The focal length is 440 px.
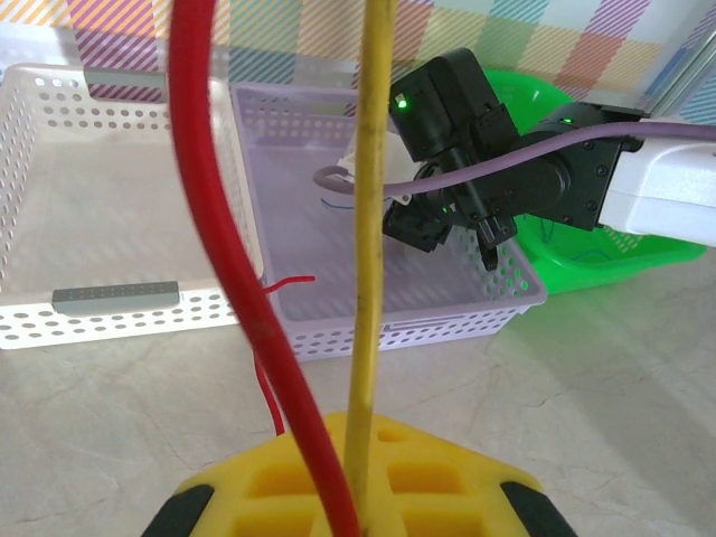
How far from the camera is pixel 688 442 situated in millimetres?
439

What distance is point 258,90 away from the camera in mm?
510

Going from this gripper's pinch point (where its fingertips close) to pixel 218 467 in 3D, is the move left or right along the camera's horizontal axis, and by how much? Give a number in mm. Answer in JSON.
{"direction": "left", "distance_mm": 22}

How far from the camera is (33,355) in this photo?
0.344m

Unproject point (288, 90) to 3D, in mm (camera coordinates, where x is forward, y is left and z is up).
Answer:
(521, 76, 214)

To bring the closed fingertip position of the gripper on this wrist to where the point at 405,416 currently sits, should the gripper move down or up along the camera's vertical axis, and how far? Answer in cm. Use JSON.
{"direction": "down", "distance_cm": 9.4}

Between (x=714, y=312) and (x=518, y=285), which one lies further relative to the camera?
(x=714, y=312)

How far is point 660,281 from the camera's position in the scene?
0.594 metres

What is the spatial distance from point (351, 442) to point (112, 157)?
528mm

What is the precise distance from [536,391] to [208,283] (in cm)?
32.8

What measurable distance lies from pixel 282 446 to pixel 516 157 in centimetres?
23.9

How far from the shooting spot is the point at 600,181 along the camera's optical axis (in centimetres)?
25.8

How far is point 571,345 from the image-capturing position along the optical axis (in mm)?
483

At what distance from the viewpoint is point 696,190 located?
23.6 cm

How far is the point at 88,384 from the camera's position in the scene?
34.0cm

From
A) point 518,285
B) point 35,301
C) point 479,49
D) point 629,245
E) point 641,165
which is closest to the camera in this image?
point 641,165

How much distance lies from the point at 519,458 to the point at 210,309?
0.978 feet

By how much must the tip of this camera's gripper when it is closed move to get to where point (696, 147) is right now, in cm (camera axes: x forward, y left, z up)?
(14.4, -18.7, 10.2)

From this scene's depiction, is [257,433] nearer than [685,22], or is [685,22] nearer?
[257,433]

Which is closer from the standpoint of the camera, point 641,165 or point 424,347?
point 641,165

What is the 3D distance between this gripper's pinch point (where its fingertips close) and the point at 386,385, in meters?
0.317

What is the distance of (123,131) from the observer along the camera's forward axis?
1.660 feet

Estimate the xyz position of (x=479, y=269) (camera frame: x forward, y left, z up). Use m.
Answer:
(0.488, -0.142, 0.001)

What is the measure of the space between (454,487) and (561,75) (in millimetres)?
819

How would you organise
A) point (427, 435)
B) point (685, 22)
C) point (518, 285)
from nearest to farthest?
point (427, 435)
point (518, 285)
point (685, 22)

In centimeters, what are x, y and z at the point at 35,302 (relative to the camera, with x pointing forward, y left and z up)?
(28.8, 21.0, -2.2)

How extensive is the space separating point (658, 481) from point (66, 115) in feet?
2.303
